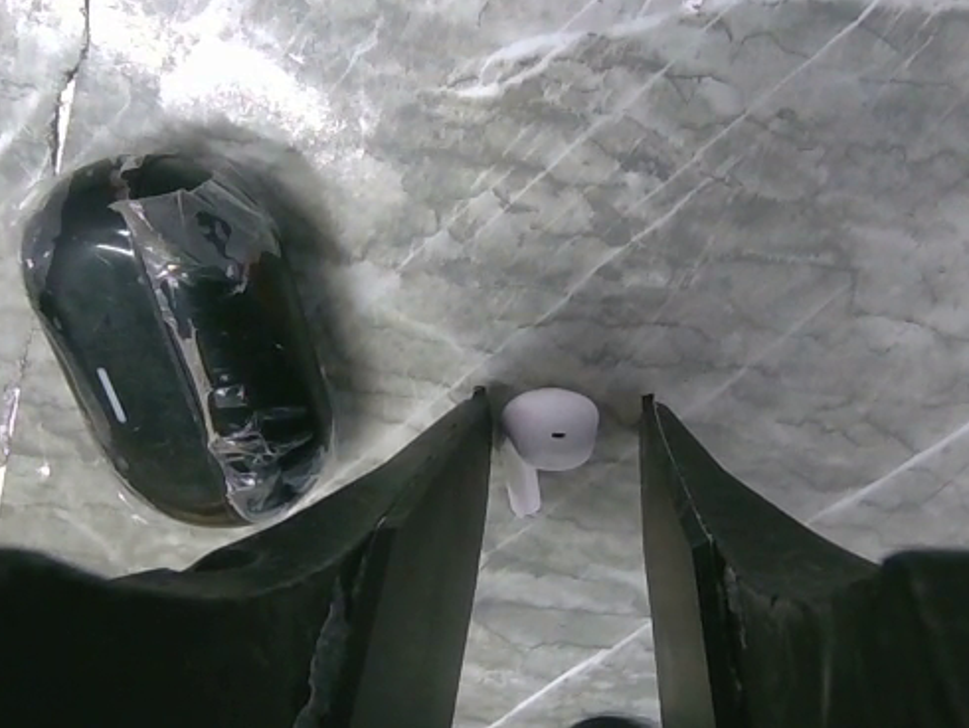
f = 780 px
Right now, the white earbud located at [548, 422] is 5 millimeters from the gripper tips.
